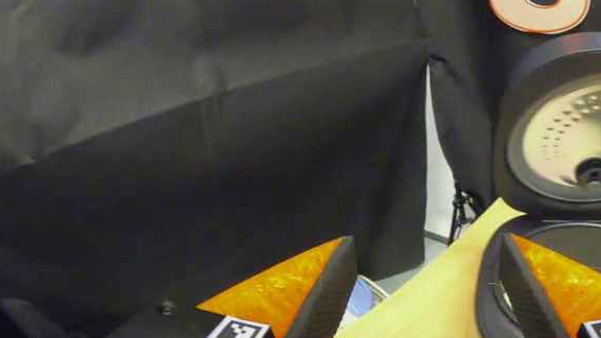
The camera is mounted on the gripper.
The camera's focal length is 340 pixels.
how far is the surface at (504, 40) from the surface at (461, 312) in real life
Round it. Answer in a sentence.
Going straight from the surface at (461, 312) to the surface at (504, 40) covers 76 centimeters.
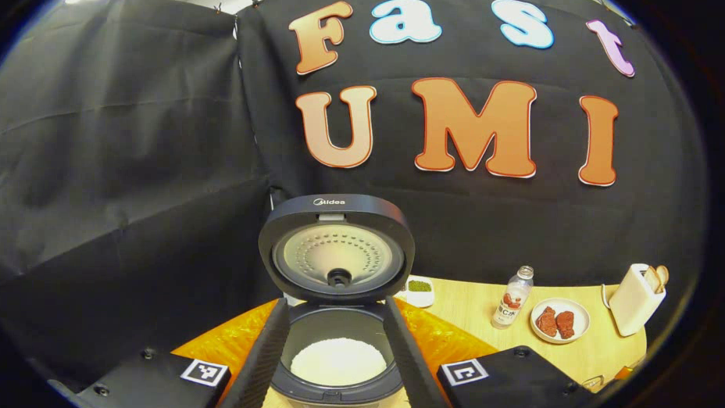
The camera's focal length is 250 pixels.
how far is the surface at (333, 253) from the surface at (337, 313) in real life
Round it. Answer in a sentence.
Going straight from the surface at (337, 313) to the surface at (333, 253) covers 15 centimeters.
